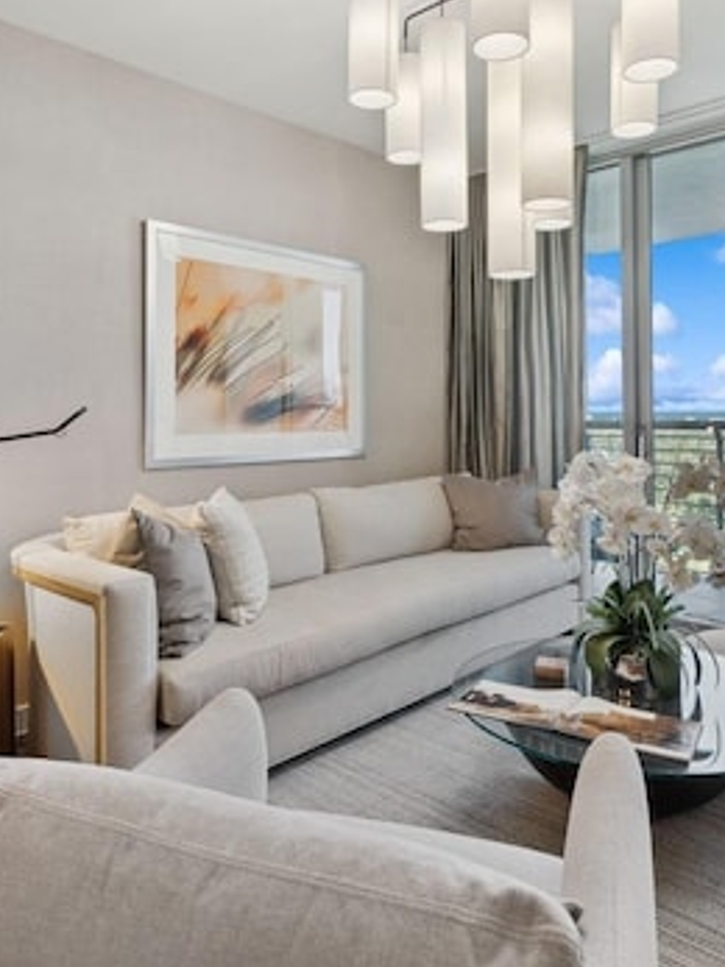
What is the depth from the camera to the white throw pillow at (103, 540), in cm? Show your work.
Opposite edges: (61, 538), (136, 538)
Real span across the view: about 24.2 cm
Span in the image = 136 - 61 = 75 px
Focal length: about 780 px
Distance = focal length * real span / span in the image = 780 * 24.2 / 75 = 251.7 cm
